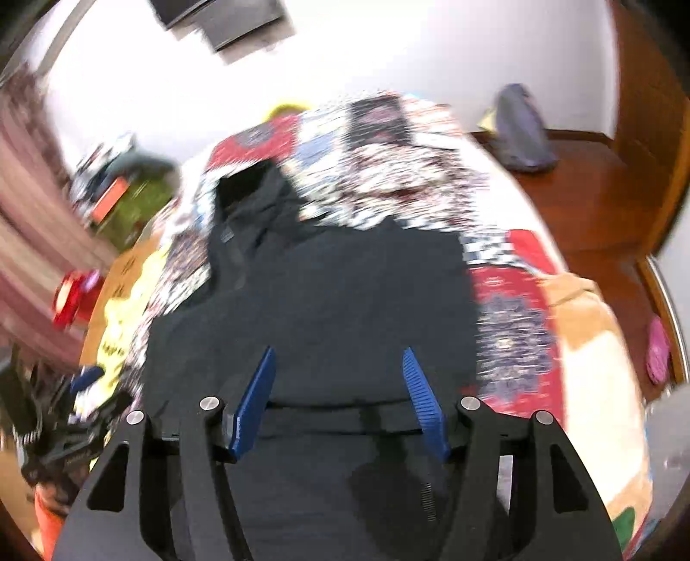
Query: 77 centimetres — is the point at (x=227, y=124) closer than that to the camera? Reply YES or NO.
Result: NO
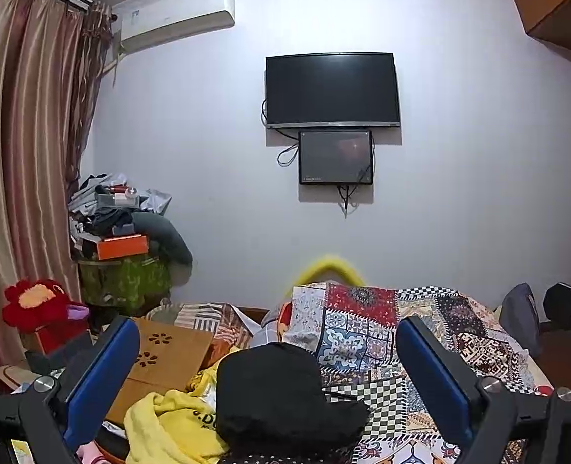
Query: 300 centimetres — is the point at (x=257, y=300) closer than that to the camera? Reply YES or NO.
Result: YES
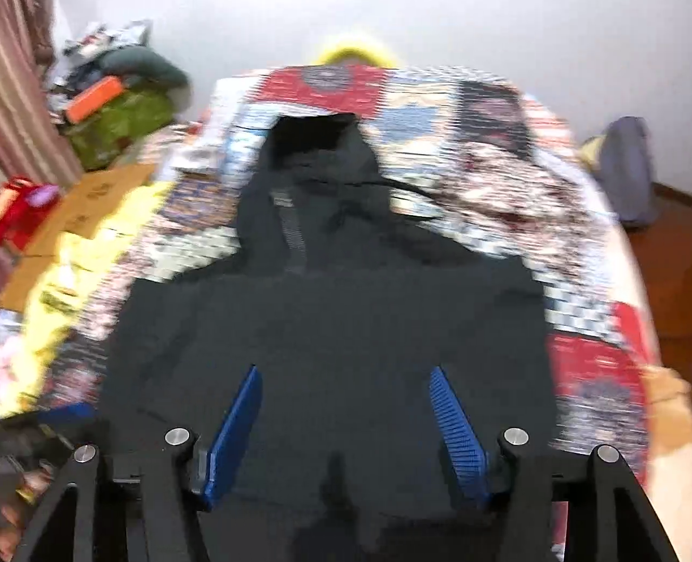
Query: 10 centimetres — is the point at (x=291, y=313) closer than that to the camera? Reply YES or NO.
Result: NO
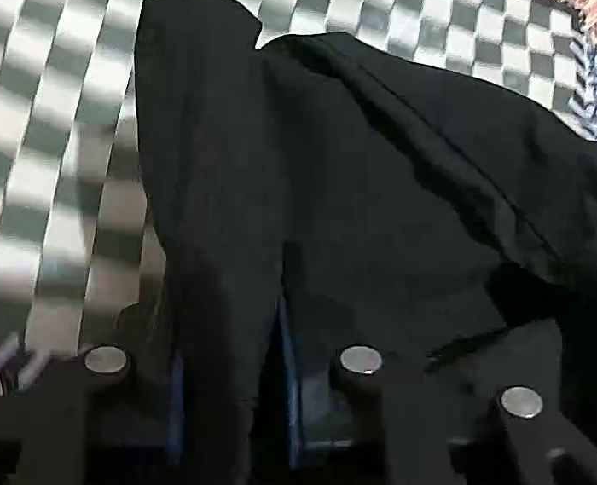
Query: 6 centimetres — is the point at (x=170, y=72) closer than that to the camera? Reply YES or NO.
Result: NO
